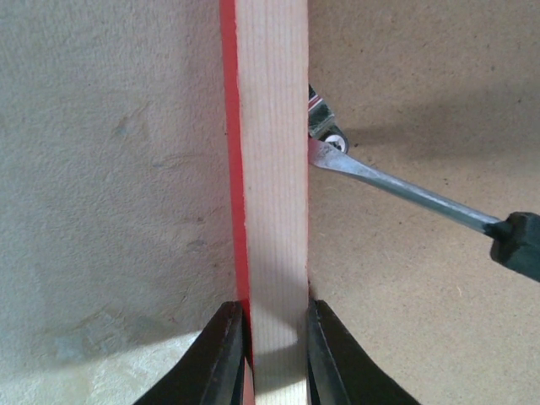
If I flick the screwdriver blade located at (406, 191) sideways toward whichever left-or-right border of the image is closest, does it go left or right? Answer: right
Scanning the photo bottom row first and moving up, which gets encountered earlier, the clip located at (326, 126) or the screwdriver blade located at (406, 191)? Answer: the screwdriver blade
